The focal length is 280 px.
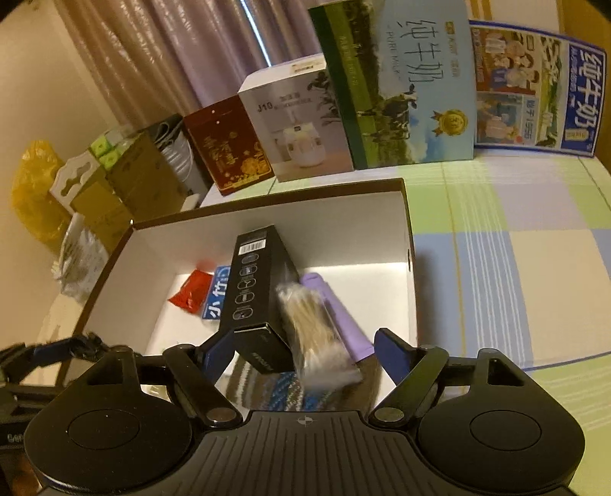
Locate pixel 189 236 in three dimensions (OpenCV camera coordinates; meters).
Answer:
(-0.143, -0.034, 0.335)

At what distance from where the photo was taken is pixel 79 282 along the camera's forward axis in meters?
0.81

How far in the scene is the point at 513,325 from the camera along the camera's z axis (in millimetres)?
230

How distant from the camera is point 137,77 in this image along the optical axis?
1148mm

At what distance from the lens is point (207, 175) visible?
157.4 centimetres

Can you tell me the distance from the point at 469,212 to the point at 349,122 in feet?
0.70

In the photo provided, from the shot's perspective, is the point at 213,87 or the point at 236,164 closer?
the point at 236,164

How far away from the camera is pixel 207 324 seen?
1.056 ft

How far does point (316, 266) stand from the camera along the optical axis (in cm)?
34.5

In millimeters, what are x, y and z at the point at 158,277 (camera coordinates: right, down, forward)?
(-216, 20, 383)

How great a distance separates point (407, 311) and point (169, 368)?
0.815 ft

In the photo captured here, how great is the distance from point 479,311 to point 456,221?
0.427 feet

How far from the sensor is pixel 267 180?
1.665ft

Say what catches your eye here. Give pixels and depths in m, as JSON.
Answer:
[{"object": "purple tube", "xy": [344, 317], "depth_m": 0.271}, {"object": "black carton", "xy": [260, 290], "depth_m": 0.233}]

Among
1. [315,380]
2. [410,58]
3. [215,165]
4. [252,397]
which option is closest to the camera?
[315,380]

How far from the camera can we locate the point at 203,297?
0.36 meters

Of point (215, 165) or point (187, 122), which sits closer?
point (187, 122)

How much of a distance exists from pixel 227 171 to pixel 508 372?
50.2 centimetres
